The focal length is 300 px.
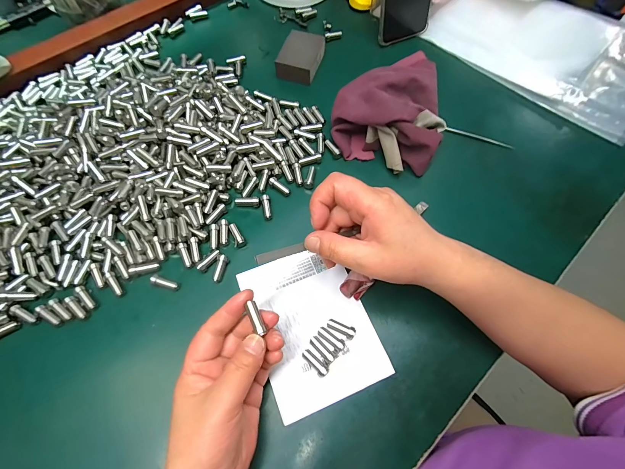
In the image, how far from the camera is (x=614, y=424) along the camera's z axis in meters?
0.22

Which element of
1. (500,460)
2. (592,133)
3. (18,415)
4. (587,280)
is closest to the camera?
(500,460)

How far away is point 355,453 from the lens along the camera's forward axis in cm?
25.0

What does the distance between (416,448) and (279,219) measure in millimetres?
244

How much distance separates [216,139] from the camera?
346 mm

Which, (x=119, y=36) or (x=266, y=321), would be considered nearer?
(x=266, y=321)

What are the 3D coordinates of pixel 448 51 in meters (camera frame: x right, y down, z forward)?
(0.192, -0.257, 0.429)

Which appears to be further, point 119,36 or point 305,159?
point 119,36

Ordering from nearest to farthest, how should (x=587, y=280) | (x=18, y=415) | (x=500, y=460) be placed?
(x=500, y=460), (x=18, y=415), (x=587, y=280)

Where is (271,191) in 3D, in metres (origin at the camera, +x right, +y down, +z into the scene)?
(-0.047, -0.049, 0.349)

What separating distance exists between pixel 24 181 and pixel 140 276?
6.89 inches

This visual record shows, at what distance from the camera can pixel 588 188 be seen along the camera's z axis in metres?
0.34

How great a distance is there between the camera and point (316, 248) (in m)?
0.24

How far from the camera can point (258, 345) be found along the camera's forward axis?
21.9cm

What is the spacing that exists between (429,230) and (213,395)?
0.644ft

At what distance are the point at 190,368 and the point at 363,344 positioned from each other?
0.487 ft

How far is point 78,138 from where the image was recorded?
343 millimetres

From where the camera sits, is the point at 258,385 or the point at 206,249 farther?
the point at 206,249

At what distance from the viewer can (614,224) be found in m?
1.36

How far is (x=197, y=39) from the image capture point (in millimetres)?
453

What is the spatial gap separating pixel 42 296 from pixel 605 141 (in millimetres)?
646

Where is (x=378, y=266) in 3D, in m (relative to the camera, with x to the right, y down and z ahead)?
(0.049, 0.023, 0.227)

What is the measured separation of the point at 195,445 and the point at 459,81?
0.49m
